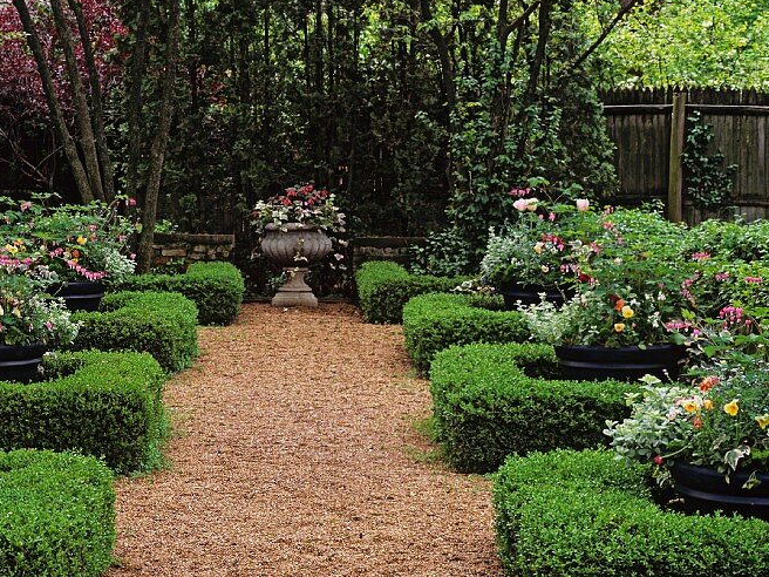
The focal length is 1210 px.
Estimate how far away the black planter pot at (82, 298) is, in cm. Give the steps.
Opposite edges: (60, 293), (103, 293)
True size ≈ 30.9 cm
Apparent size = 103 − 60 = 43 px
Depth = focal length × true size ÷ apparent size = 1210 × 30.9 ÷ 43 = 869.5 cm
